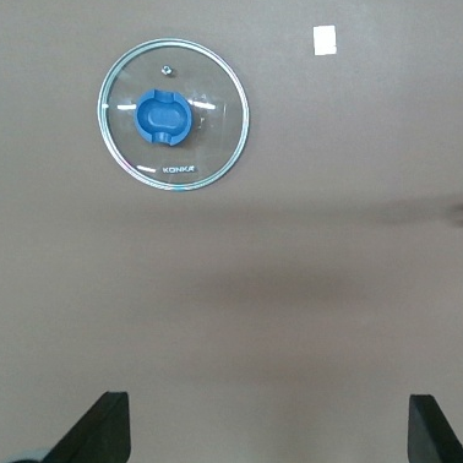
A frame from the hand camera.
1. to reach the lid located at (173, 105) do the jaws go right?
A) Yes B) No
B) No
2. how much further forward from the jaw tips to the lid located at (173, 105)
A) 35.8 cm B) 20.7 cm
A) 35.8 cm
